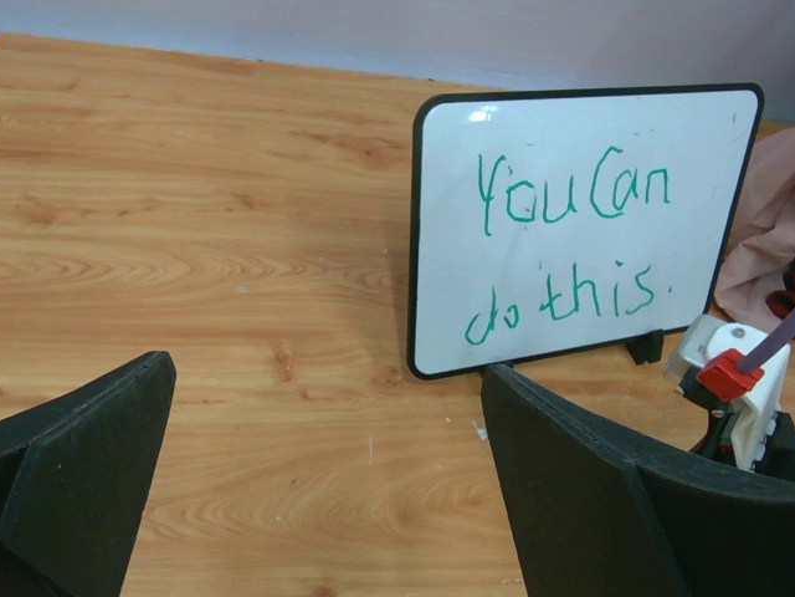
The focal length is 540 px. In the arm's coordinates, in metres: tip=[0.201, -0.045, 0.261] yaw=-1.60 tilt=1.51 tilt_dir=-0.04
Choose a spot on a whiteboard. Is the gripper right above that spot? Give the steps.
Whiteboard: pixel (576, 183)
Going straight down, the gripper lands at: (269, 559)
Gap right in the image: about 0.198 m
Gap up in the image: about 0.235 m
Image right, in the arm's axes = (cos(yaw), sin(yaw)) = (cos(-1.60), sin(-1.60)) = (-0.029, -1.000)
Image up, in the arm's axes = (-sin(yaw), cos(yaw)) = (1.000, -0.029)
Move = gap right * image right + gap up * image up = 0.198 * (-0.029, -1.000) + 0.235 * (1.000, -0.029) = (0.229, -0.205) m
Target = tip + move = (0.201, -0.045) + (0.229, -0.205) = (0.430, -0.250) m
Length of the move = sqrt(0.229^2 + (-0.205)^2) = 0.307 m
Lined up (within 0.02 m)? 0.307 >= 0.02, so no
